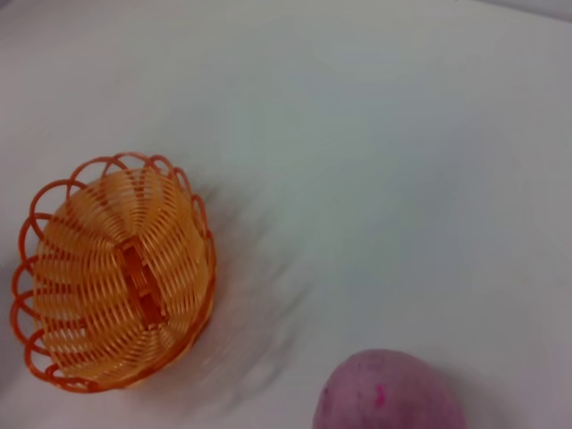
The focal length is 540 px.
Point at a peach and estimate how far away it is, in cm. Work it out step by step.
Position in the image: (390, 391)
Endpoints: (323, 389), (450, 389)
Size in pixels = 450 - 323 = 127 px
Actual size ≈ 5.5 cm
Distance = focal length × actual size / size in pixels = 540 × 5.5 / 127 = 23.4 cm
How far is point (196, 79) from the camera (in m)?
0.477
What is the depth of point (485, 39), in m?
0.393
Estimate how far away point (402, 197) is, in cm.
33.4
